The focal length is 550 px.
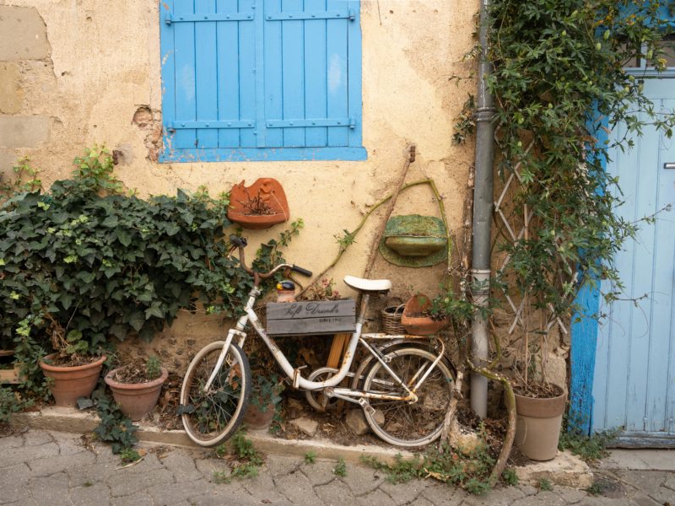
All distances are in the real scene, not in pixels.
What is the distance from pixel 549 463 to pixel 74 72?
4353 mm

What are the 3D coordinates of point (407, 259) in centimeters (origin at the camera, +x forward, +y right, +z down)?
(401, 51, 5)

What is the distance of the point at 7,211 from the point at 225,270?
167cm

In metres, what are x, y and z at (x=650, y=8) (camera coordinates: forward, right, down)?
(3.47, 1.96, -1.54)

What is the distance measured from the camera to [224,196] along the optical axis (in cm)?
400

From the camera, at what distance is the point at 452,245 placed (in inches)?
157

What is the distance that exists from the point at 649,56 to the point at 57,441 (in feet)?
14.7

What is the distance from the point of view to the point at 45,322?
12.5ft

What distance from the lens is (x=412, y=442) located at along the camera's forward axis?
3747 mm

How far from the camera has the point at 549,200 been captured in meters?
3.53

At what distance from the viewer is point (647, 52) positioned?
344 cm

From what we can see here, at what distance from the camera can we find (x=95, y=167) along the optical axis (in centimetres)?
400

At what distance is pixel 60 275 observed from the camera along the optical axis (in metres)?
3.69

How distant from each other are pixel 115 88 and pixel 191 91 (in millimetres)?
581

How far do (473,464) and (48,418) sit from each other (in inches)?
112

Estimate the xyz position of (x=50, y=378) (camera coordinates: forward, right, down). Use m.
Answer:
(3.74, -1.99, 0.87)

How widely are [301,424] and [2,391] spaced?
6.75ft

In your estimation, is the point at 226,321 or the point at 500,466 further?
the point at 226,321

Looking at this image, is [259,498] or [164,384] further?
[164,384]

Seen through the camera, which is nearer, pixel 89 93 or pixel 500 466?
pixel 500 466

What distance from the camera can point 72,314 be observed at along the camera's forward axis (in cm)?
383
